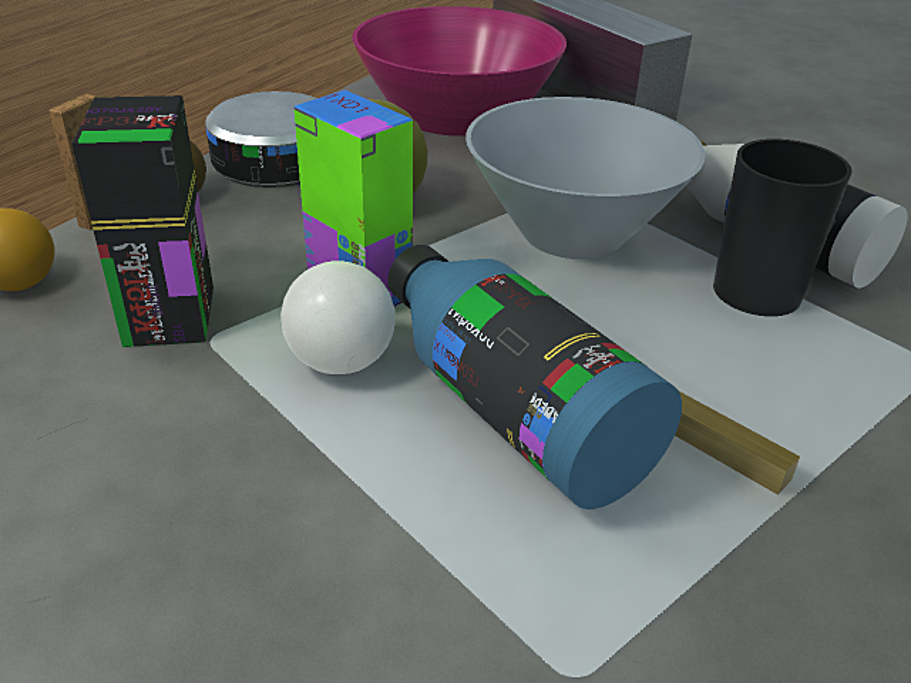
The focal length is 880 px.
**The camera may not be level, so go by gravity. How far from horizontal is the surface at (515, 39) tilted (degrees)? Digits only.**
62

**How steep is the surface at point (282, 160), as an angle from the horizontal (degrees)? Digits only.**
90

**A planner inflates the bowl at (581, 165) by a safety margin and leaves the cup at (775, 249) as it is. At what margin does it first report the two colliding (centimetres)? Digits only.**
1.9

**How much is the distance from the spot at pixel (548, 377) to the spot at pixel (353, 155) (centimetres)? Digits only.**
14.4

